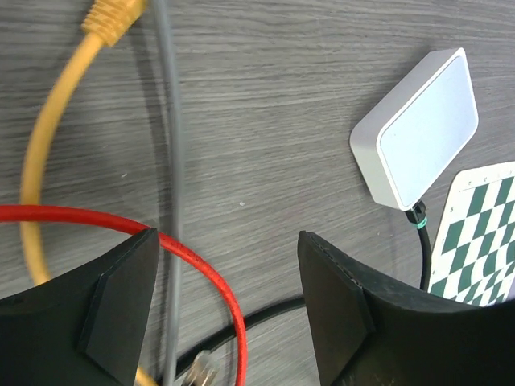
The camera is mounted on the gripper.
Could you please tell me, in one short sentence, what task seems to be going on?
The gripper seems to be working with cables on a table, though the exact task isn't clear.
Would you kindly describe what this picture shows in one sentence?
Two black gripper fingers are seen over a grey wood-grain surface with yellow, red, grey and black cables, a white box-like object with a cable at one corner, and part of a green-and-white checkered board.
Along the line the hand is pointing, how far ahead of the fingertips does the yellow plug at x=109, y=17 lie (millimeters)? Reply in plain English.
Counting only the direction the gripper points, the yellow plug at x=109, y=17 is ahead of the jaw tips by 42 millimetres.
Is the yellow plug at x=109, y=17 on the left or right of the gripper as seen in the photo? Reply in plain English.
With respect to the fingers, the yellow plug at x=109, y=17 is located on the left.
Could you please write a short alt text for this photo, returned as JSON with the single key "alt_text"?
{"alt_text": "Black gripper fingers above a grey wood-grain surface with several coloured cables, a white box and a checkered board"}
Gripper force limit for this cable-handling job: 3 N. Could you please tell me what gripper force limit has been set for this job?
3 N
